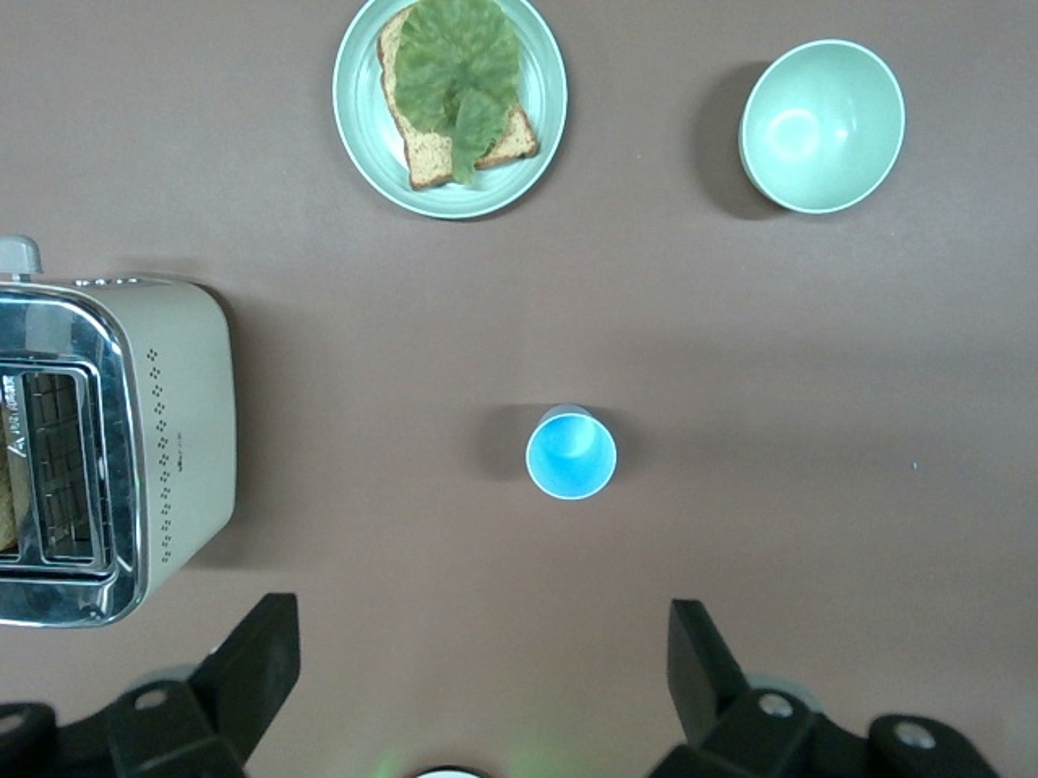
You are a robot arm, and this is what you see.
Which is closer to the camera if you compare the pale green bowl and the toaster?
Answer:
The toaster
I'm wondering whether the pale green bowl is less wide than 7 cm. Answer yes or no.
Answer:
No
Compute the depth of the blue cup at (571,449) in camera coordinates. (in centimeters) Roughly is fine.
Answer:
~61 cm
